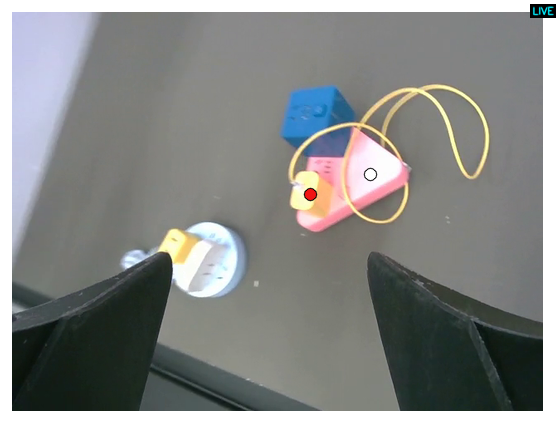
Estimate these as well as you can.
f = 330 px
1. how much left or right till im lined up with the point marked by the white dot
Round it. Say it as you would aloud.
right four inches
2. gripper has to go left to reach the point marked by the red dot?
no
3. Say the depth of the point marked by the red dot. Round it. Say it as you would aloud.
fourteen inches
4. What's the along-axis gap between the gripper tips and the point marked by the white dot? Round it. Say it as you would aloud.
seven inches
